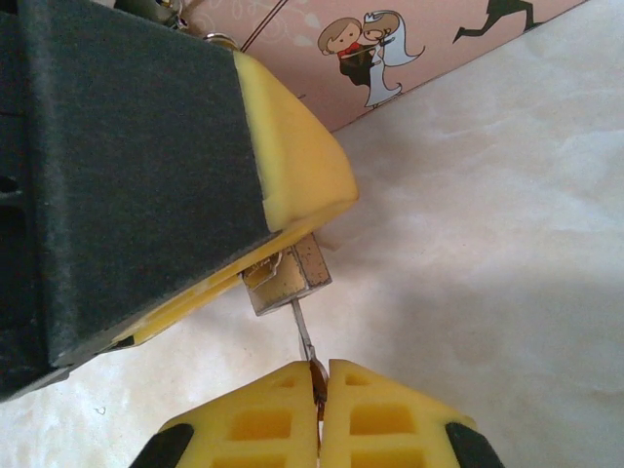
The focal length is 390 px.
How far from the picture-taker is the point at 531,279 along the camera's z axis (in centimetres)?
10.0

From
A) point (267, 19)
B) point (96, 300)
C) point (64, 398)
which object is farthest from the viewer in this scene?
point (64, 398)

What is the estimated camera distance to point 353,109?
0.477ft

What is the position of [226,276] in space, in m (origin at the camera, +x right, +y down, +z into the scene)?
(-0.017, 0.008, 0.078)

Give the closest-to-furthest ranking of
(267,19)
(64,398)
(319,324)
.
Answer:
(267,19), (319,324), (64,398)

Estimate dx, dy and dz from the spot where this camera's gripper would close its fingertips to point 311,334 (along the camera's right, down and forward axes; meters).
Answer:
(-0.001, -0.003, 0.036)

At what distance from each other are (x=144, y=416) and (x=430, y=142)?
0.512ft

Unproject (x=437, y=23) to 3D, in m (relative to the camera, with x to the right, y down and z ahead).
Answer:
(0.039, -0.066, 0.118)

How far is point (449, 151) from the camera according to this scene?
0.125 metres

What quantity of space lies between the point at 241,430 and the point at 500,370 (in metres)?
0.066

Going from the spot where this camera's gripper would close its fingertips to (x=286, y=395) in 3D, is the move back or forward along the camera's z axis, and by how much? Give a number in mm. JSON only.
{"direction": "back", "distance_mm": 20}

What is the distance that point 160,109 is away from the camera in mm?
63

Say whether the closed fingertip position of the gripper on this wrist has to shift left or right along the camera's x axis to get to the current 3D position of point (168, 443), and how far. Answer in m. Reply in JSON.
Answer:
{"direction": "left", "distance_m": 0.023}

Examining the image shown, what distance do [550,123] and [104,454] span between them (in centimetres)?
21.0

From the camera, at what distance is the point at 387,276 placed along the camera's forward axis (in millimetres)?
122

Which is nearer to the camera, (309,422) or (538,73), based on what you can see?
(309,422)

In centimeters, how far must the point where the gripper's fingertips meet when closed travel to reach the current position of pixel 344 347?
3.0

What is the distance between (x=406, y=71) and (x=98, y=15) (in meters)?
0.100

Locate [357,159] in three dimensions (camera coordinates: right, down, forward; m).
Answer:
(0.017, -0.029, 0.144)

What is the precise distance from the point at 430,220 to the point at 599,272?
0.045m

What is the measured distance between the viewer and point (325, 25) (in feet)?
0.370

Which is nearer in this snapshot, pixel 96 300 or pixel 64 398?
pixel 96 300

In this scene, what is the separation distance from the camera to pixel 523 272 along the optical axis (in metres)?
0.102

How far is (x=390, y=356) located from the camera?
4.46 inches

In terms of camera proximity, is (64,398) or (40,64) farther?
(64,398)

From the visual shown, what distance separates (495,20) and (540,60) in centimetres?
1.9

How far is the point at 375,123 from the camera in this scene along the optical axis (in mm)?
145
